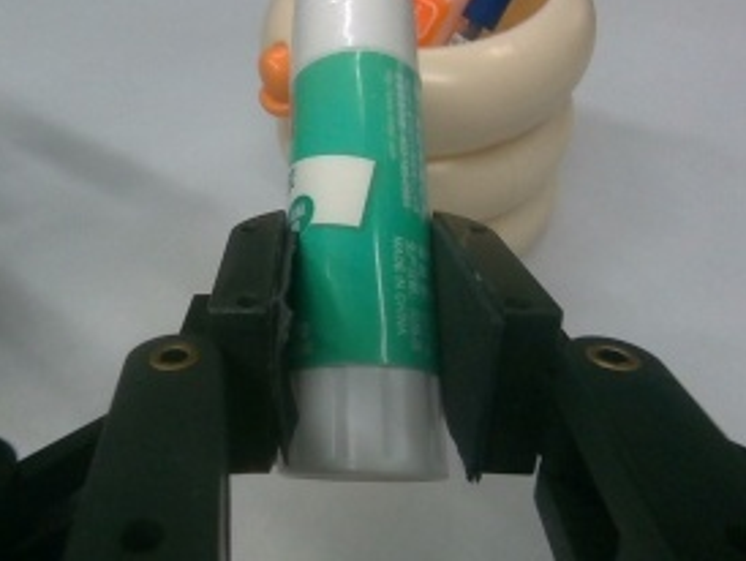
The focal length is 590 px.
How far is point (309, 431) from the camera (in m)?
0.081
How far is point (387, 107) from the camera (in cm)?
9.1
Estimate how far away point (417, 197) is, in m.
0.089
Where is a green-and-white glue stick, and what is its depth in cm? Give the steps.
Pixel: (360, 249)
Endpoints: (289, 217), (428, 217)
Size in the image = 428 - 289 = 139 px
Actual size: about 2.1 cm
Depth = focal length * actual size / size in the image = 590 * 2.1 / 139 = 8.9 cm
